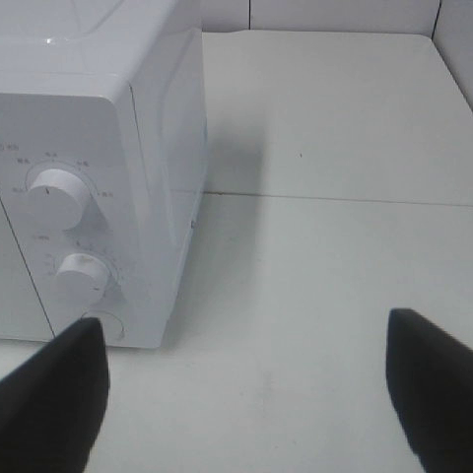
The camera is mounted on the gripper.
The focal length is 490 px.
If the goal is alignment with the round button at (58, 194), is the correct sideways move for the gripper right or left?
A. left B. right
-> A
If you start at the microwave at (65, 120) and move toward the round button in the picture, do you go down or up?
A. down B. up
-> A
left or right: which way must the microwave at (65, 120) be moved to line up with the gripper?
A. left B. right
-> B
